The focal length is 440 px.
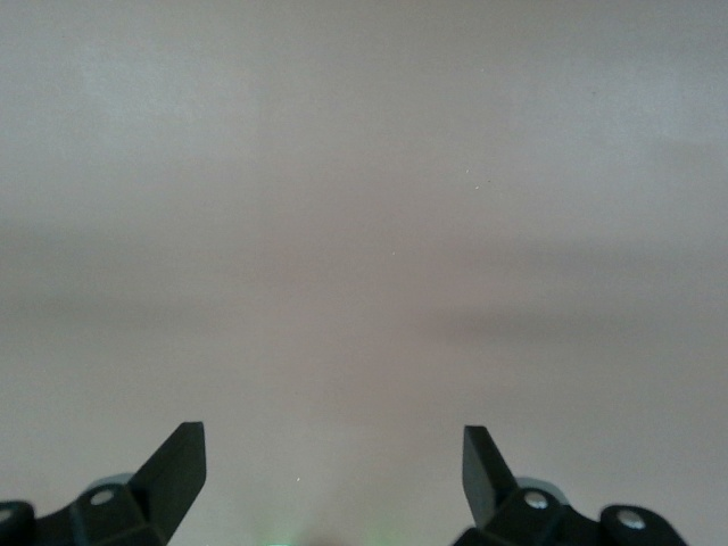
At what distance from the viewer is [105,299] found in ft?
1.850

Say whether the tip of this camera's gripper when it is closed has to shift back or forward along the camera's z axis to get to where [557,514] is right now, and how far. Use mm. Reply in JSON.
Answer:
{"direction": "back", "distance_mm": 64}

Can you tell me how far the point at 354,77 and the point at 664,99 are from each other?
0.359 meters

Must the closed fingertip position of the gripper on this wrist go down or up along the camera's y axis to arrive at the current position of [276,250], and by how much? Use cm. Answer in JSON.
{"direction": "up", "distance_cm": 9.0}

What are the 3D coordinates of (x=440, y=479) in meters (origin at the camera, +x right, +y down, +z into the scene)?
(0.107, 0.297, 0.634)

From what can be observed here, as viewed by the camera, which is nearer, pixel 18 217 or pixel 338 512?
pixel 18 217

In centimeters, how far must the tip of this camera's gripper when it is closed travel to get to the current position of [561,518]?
8.5

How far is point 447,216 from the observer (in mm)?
538

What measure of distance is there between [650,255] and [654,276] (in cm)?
3.0

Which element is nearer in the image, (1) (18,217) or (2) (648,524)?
(2) (648,524)

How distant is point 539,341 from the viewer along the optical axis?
1.901 ft

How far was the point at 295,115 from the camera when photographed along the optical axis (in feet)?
1.665

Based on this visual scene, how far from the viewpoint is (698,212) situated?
537mm

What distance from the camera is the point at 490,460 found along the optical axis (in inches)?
4.83

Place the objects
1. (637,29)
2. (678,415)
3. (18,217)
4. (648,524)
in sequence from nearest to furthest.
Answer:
(648,524) → (637,29) → (18,217) → (678,415)

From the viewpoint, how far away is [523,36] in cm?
48.7

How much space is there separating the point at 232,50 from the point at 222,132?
9.0 centimetres

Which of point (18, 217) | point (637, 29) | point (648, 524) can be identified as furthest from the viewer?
point (18, 217)

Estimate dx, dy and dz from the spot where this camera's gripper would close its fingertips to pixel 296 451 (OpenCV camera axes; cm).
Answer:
(-8.9, 19.0, 45.8)

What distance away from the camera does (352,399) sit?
601mm

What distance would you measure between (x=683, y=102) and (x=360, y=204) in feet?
1.287

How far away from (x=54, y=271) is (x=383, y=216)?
0.424 meters

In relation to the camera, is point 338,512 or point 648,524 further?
point 338,512

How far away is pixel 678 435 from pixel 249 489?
0.617 m

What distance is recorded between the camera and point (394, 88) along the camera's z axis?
1.642 feet

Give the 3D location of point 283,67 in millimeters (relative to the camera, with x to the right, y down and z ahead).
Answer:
(-94, -234, 494)

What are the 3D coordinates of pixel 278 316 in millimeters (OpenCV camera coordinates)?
(-115, 54, 570)
